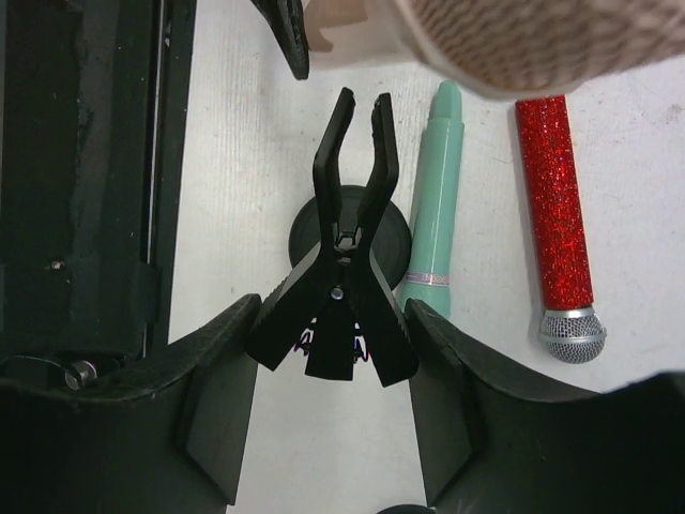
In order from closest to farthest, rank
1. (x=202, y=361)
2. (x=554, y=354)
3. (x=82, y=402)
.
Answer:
(x=82, y=402) < (x=202, y=361) < (x=554, y=354)

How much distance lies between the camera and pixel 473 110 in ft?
1.244

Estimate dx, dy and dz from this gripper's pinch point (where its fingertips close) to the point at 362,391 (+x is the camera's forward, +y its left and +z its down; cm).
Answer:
(24.4, -2.3, 10.8)

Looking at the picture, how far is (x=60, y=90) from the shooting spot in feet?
1.258

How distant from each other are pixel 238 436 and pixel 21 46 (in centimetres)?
44.5

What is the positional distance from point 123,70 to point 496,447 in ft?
1.434

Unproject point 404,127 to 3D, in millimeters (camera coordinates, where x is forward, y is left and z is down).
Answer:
(381, -58, -115)

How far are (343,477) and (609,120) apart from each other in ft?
1.348

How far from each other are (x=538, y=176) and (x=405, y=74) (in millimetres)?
148

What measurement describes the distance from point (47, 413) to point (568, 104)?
438mm

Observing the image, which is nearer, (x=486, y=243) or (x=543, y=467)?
(x=543, y=467)

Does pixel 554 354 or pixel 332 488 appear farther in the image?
pixel 332 488

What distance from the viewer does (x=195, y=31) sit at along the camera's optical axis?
0.380 m

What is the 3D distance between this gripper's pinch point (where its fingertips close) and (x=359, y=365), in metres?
0.257

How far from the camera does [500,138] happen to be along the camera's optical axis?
1.245 feet

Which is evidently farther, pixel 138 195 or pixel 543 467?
pixel 138 195

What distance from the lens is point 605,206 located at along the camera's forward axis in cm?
38.1

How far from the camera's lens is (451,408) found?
0.088m

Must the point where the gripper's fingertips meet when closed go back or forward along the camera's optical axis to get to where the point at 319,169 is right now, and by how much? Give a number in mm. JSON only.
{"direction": "back", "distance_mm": 43}

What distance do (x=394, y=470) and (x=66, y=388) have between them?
0.314 meters

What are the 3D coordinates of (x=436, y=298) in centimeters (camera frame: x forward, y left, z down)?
(35.0, -7.9, 3.5)

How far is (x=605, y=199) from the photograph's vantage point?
14.98 inches

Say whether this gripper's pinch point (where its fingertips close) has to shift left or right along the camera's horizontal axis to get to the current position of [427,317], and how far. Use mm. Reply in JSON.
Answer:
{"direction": "right", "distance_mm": 28}

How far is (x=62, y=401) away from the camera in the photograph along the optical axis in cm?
4.2

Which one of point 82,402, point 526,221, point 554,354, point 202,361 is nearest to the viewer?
point 82,402

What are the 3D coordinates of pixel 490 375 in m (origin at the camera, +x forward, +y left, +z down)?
(0.080, -0.029, 0.023)

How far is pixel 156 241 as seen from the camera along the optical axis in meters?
0.396
